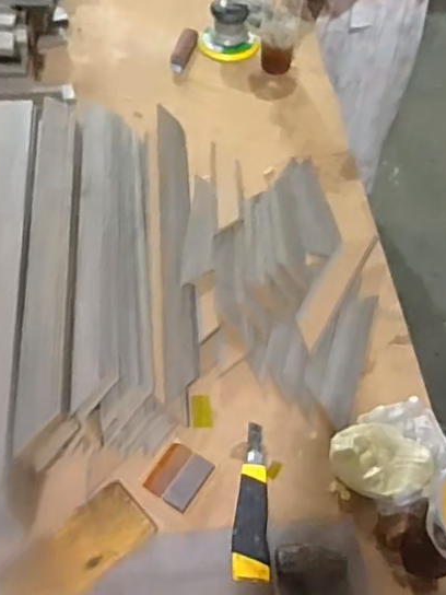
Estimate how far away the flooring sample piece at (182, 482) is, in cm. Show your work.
Edges: (196, 453), (163, 502)
Real span: about 6.8 cm
Apparent span = sqrt((196 - 163)^2 + (502 - 453)^2) = 59 px
Focal length: about 620 px
Distance = focal length * real span / apparent span = 620 * 6.8 / 59 = 71.5 cm
